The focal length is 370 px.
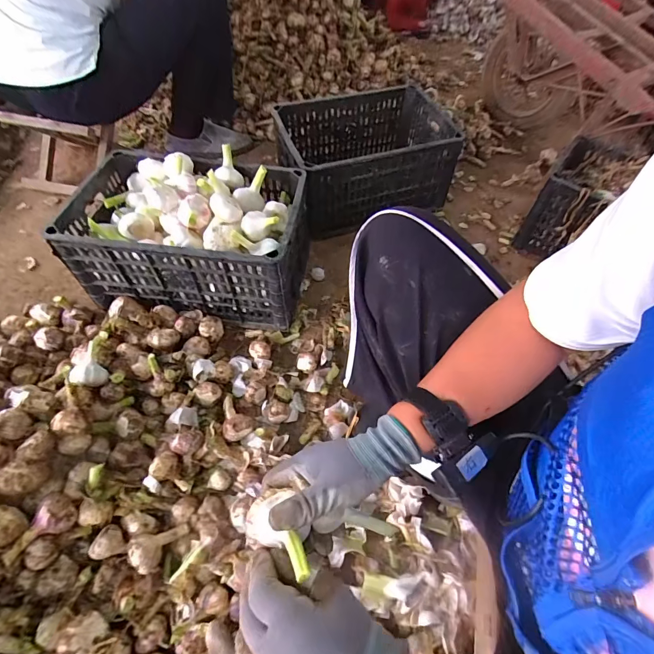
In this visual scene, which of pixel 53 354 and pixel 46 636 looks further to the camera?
pixel 53 354

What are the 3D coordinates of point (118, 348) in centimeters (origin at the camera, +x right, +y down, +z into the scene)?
(-41.3, 4.3, 77.5)

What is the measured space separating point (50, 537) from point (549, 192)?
120.4 cm

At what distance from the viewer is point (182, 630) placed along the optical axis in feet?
1.692

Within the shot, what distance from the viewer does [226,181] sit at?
33.03 inches

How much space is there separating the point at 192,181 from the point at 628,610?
2.812 feet

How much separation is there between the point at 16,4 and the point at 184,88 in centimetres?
53.5

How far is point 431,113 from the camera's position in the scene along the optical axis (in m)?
1.090

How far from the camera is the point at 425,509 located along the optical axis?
0.626 m

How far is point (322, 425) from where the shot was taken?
73.8 cm

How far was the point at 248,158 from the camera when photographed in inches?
50.63

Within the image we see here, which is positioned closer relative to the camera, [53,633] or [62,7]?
[53,633]

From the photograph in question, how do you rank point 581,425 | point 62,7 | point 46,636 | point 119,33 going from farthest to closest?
point 119,33, point 62,7, point 46,636, point 581,425

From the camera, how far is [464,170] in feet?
4.193

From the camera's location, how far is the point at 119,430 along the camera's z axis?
66.0cm

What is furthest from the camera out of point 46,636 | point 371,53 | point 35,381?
point 371,53

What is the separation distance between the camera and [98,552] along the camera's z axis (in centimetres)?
56.7

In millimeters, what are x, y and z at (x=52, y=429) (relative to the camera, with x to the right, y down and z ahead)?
(-417, 156, 600)

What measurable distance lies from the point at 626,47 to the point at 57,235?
5.234ft

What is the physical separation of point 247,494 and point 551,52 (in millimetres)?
1834

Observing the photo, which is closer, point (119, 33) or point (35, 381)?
point (35, 381)

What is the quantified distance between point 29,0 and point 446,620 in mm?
1376

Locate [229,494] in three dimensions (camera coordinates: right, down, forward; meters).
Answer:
(-0.164, 0.287, 0.654)
